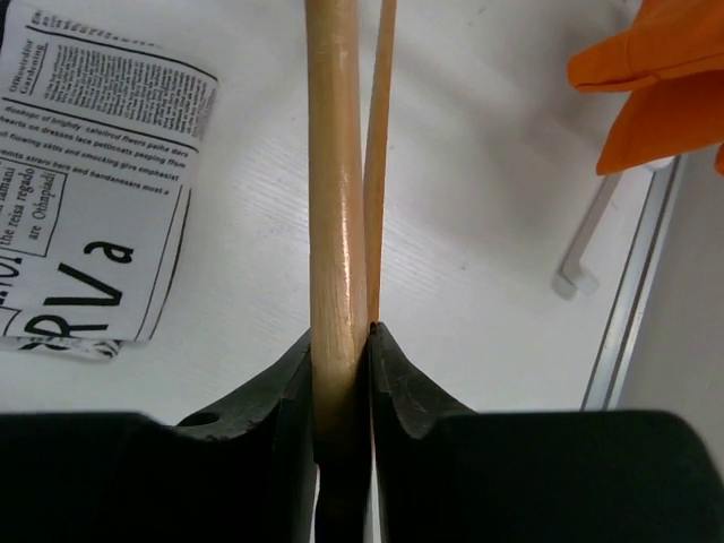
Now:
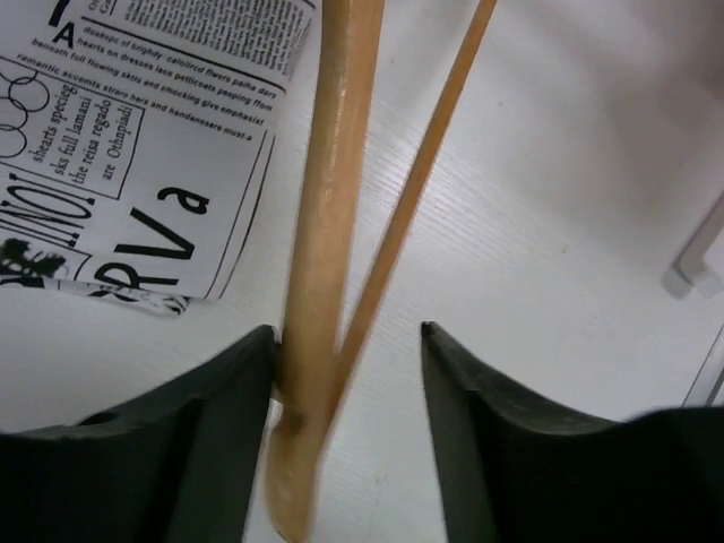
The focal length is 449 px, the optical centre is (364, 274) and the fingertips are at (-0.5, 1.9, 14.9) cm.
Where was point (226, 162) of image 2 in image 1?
[146, 215]
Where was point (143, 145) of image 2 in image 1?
[66, 206]
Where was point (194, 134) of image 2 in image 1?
[114, 192]
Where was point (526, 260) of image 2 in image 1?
[431, 279]
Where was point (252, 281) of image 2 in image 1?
[181, 320]
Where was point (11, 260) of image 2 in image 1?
out of view
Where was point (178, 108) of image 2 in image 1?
[98, 171]
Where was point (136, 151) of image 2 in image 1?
[60, 211]
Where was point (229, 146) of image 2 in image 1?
[148, 201]
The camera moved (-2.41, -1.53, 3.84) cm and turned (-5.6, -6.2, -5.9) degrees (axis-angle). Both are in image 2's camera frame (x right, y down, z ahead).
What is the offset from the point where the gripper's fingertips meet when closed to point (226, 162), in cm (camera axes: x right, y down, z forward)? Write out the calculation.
Match in image 1: (146, 215)
Lens distortion: small, but the parallax is too slight for a reliable depth
Estimated depth ≈ 26.3 cm
Right of the camera = (x − centre x) × depth / focal length = (226 − 364) × 26.3 / 449 = -8.1 cm
Down from the camera = (y − centre y) × depth / focal length = (162 − 274) × 26.3 / 449 = -6.6 cm
Offset = (right, down, depth) − fingertips = (-8.1, -6.6, 26.3) − (-0.5, 1.9, 14.9) = (-7.6, -8.5, 11.4) cm
Is that point where the fingertips would close? no
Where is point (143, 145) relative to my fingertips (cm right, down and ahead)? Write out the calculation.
Match in image 1: (66, 206)
Lens distortion: small
Corrected for the turn = (66, 206) rotated by (5.6, 6.2, 5.9) degrees = (136, 139)
Shift in x = 136 − 143 = -7 px, too small to triangulate
Estimated depth ≈ 25.9 cm
Right of the camera ≈ -12.9 cm
Down from the camera ≈ -7.6 cm
Offset = (right, down, depth) − fingertips = (-12.9, -7.6, 25.9) − (-0.5, 1.9, 14.9) = (-12.4, -9.5, 11.0) cm
Is that point where the fingertips would close? no
